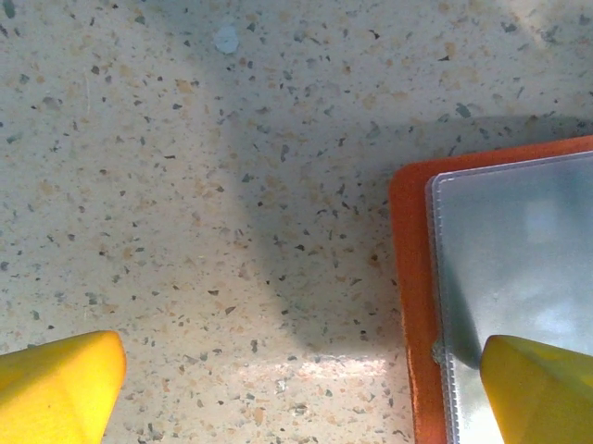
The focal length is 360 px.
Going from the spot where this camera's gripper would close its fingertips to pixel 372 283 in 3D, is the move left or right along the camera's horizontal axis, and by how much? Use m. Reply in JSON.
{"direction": "right", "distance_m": 0.022}

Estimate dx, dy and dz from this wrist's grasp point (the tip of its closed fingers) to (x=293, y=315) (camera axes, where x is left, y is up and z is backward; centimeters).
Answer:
(0.2, 0.4, -2.2)

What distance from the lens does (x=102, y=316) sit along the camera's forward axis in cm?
11.6

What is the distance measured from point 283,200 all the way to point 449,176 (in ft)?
0.155

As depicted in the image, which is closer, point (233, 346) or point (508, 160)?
point (508, 160)

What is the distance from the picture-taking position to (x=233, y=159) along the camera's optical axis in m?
0.109

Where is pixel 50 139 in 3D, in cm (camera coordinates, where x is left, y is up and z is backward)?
(7.5, 2.5, -10.9)

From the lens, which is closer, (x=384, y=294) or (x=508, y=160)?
(x=508, y=160)

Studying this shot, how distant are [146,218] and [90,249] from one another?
0.021 meters

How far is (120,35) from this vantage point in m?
0.105

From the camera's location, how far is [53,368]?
0.070 meters

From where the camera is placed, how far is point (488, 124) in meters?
0.107

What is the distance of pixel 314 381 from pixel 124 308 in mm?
66

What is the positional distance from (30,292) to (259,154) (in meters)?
0.087

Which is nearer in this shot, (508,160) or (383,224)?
(508,160)

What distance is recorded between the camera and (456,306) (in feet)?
0.317

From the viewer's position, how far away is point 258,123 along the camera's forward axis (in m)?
0.108

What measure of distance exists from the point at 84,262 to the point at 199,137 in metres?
0.054

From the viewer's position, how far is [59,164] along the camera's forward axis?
0.360 ft

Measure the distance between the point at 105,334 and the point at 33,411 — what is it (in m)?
0.023

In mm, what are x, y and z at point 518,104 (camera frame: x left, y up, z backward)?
(-66, 35, -106)

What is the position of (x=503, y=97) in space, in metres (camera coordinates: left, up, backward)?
(-0.061, 0.037, -0.106)

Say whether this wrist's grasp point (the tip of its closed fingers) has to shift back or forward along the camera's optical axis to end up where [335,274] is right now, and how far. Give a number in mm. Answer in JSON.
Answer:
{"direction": "forward", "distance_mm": 20}

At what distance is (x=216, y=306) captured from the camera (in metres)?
0.115

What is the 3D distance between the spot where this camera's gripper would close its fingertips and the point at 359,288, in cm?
3.1
